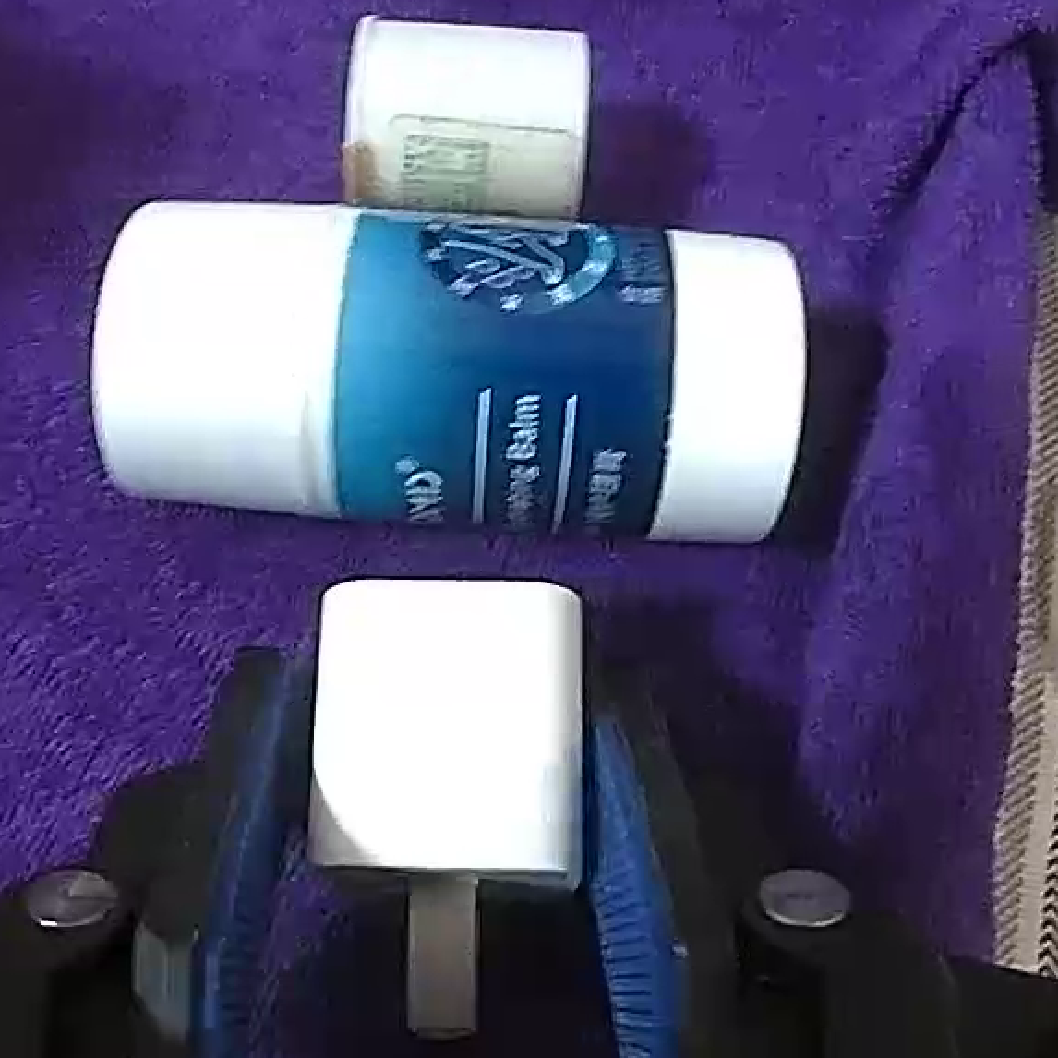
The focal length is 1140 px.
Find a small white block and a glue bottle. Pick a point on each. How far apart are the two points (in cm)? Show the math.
Small white block: at (447, 733), depth ≈ 10.2 cm
Glue bottle: at (283, 359), depth ≈ 11.6 cm
Gap across the image ≈ 3.9 cm
Depth gap = 11.6 - 10.2 = 1.4 cm
Straight-line distance = √(gap across the image² + depth gap²) = √(3.9² + 1.4²) = 4.1 cm
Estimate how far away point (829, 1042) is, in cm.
6.0
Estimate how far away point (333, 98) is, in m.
0.178
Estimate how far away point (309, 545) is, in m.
0.139
